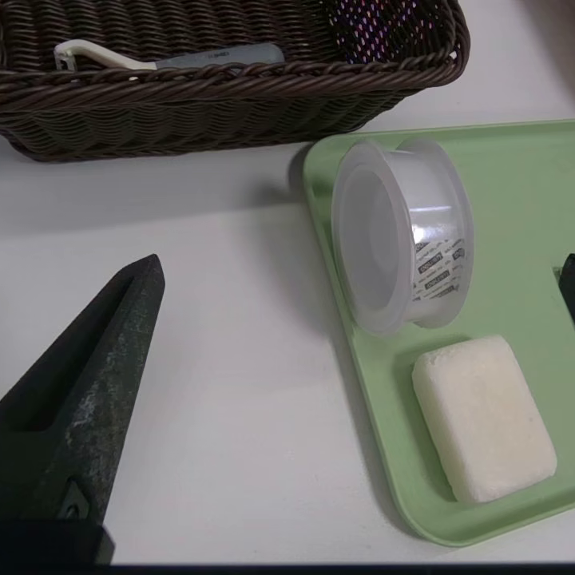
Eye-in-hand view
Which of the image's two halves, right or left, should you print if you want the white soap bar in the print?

Right

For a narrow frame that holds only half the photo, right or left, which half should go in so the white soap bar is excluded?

Left

